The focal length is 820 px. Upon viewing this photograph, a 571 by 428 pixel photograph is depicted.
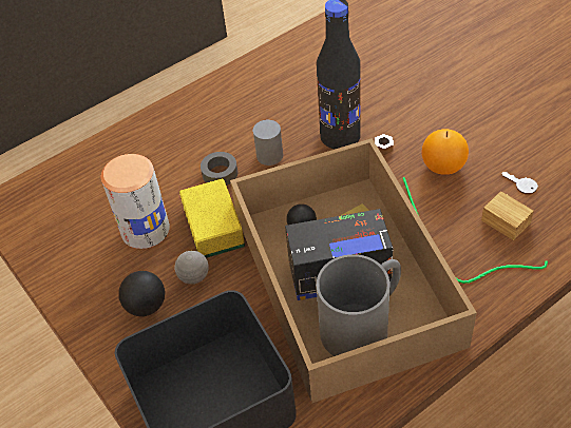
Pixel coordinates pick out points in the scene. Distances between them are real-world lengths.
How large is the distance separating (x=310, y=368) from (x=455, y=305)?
0.195 meters

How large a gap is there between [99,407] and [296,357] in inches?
32.45

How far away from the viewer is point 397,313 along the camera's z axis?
1003mm

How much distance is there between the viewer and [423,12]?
139.1 centimetres

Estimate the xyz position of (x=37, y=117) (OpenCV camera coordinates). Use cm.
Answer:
(-64.5, -25.1, 213.7)

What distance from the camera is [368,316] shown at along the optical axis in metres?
0.895

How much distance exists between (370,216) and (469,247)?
0.151 meters

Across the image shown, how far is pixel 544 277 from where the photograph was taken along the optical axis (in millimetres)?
1024

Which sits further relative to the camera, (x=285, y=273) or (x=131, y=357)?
(x=285, y=273)

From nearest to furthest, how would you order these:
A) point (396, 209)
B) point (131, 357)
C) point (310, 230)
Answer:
point (131, 357) < point (310, 230) < point (396, 209)

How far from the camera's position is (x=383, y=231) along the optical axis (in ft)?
3.252

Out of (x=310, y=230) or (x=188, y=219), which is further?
(x=188, y=219)

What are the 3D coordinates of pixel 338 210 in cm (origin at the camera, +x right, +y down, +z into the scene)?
(7.2, -0.5, 111.6)

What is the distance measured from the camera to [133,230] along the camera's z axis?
106.6 centimetres

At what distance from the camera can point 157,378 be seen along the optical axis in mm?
968

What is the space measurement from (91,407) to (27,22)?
36.43 inches

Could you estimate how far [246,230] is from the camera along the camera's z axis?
3.471 feet
